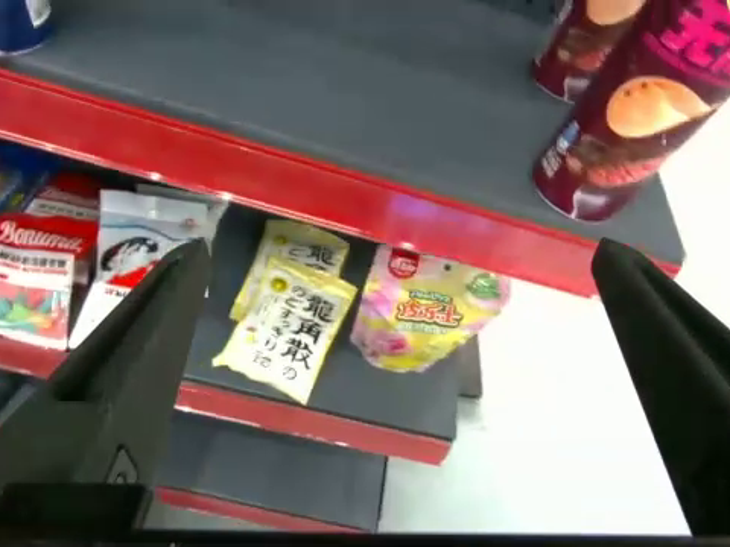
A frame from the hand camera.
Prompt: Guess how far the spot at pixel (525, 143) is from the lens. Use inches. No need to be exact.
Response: Looks like 15 in.

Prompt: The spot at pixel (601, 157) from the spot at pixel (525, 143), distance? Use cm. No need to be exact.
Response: It comes to 8 cm.

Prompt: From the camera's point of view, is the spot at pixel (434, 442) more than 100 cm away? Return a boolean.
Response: False

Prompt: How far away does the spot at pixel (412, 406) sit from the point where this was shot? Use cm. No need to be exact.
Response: 69 cm.

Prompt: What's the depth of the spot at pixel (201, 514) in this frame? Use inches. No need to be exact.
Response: Its depth is about 38 in.

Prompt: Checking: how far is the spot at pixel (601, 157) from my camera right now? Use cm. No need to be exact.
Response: Somewhere near 30 cm.

